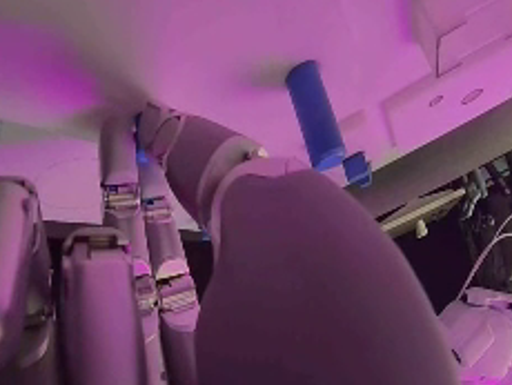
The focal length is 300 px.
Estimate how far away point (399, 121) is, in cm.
21.7
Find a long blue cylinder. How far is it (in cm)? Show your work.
Location: (312, 107)
Edges: (300, 65), (331, 165)
Span in the image = √((331 − 300)² + (165 − 65)²) = 105 px
Physical span ≈ 4.1 cm
Depth = focal length × physical span / span in the image = 300 × 4.1 / 105 = 11.7 cm
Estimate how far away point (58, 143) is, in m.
0.147
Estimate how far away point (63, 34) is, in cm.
9.0
